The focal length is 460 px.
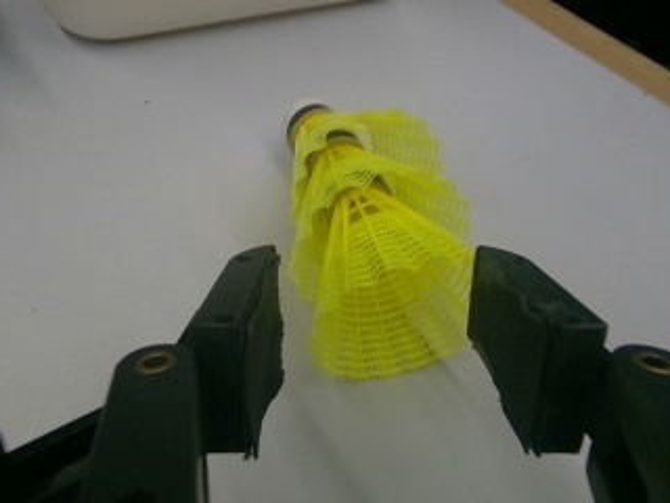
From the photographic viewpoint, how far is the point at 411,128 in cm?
17.6

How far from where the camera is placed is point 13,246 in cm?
17.6

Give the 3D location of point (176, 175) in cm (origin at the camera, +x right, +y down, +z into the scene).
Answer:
(-7.2, -3.5, 20.9)

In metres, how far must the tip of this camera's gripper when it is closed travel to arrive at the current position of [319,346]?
0.059

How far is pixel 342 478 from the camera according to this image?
0.142 m

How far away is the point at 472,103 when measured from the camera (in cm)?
27.4

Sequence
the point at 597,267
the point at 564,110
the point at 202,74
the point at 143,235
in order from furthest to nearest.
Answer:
the point at 564,110, the point at 202,74, the point at 597,267, the point at 143,235

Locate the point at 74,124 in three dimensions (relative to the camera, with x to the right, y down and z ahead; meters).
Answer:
(-0.126, -0.062, 0.220)

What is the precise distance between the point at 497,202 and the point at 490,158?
0.109ft

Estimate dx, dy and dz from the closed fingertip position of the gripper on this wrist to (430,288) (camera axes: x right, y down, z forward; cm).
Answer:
(2.7, 0.7, 5.9)

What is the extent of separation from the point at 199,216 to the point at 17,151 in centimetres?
9.1

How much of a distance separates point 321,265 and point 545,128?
0.193m

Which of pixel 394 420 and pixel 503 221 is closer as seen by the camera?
pixel 394 420

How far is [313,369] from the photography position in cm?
16.2

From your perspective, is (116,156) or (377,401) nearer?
(377,401)

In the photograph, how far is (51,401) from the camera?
0.474 feet

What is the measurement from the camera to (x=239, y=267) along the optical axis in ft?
0.300

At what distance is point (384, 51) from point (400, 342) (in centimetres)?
20.9

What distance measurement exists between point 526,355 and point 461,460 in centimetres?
8.8

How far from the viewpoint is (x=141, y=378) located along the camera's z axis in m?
0.063

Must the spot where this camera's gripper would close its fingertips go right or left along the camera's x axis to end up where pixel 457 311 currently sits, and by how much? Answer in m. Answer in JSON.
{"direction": "right", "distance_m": 0.037}

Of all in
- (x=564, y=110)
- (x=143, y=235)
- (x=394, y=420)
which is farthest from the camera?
(x=564, y=110)

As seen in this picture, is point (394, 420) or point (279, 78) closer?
point (394, 420)

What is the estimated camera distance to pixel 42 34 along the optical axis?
0.261 m

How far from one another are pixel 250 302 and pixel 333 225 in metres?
0.072

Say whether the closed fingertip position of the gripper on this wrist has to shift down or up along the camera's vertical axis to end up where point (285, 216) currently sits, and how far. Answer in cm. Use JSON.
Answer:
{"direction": "up", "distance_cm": 2.2}

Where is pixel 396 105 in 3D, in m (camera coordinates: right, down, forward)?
(0.036, -0.084, 0.263)
